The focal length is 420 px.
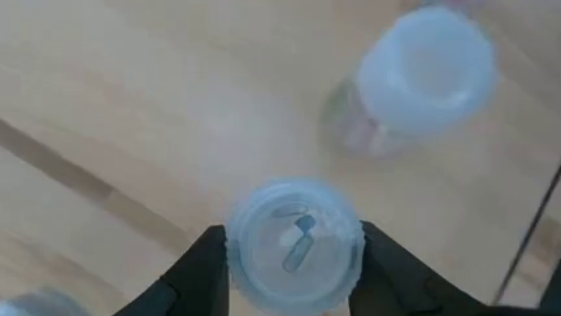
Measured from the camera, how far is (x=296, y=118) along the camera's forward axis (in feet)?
0.567

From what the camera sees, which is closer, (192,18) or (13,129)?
(192,18)

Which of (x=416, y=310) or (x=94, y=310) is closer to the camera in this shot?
(x=416, y=310)

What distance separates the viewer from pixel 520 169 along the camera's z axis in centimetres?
18.0

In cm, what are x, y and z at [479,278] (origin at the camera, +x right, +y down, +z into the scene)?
(7.6, 4.7, 17.1)

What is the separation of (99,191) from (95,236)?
0.032 meters

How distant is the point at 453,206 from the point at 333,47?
79 millimetres

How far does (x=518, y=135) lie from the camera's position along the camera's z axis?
18.2cm

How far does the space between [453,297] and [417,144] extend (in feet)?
0.368

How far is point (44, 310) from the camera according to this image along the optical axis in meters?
0.272

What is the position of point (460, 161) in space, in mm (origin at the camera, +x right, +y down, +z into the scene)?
(71, 2, 177)

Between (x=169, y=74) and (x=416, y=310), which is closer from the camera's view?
(x=416, y=310)

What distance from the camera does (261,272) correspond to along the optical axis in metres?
0.086

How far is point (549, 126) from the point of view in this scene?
18.4cm

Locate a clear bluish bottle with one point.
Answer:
(296, 249)

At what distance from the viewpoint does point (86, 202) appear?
0.296m

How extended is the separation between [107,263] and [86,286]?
2.2cm

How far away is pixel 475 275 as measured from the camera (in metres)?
0.171
